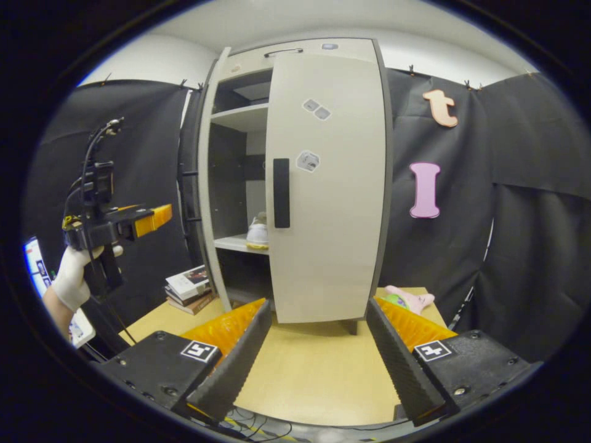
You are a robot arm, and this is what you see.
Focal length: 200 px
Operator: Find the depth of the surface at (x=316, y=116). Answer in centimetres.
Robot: 34.0
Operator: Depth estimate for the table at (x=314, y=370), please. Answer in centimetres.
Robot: 39.3
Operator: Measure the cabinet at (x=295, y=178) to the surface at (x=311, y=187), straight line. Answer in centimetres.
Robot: 3.7
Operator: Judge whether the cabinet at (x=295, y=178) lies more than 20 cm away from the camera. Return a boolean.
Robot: True
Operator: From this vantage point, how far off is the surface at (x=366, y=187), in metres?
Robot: 0.377
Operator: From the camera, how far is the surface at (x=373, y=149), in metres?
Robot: 0.355
